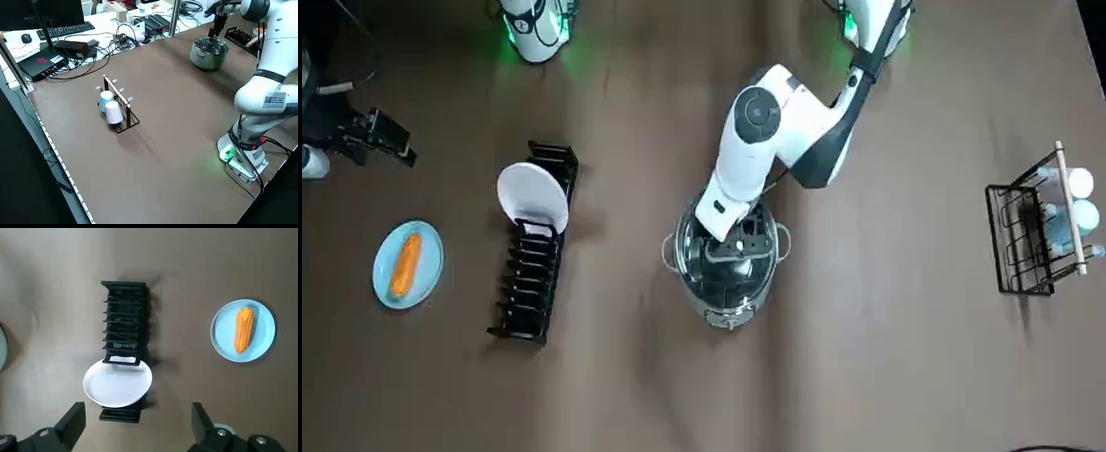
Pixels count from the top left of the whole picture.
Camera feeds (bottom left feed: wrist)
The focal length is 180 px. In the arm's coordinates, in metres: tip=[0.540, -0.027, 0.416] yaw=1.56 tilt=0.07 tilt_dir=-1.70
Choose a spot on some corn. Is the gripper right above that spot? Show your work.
Corn: pixel (243, 329)
Where the gripper would land: (155, 343)
Offset right in the image ≈ 0.247 m
Offset up in the image ≈ 0.045 m
Image right, in the arm's axes = (cos(yaw), sin(yaw)) = (cos(1.56), sin(1.56)) = (0.011, 1.000)
Image up, in the arm's axes = (-sin(yaw), cos(yaw)) = (-1.000, 0.011)
Move = offset right × image right + offset up × image up = 0.247 × (0.011, 1.000) + 0.045 × (-1.000, 0.011) = (-0.042, 0.247) m
Goal = tip + move = (0.540, -0.027) + (-0.042, 0.247) = (0.498, 0.220) m
Length of the move = √((-0.042)² + 0.247²) = 0.251 m
Lined up (within 0.02 m)? 0.251 ≥ 0.02, so no
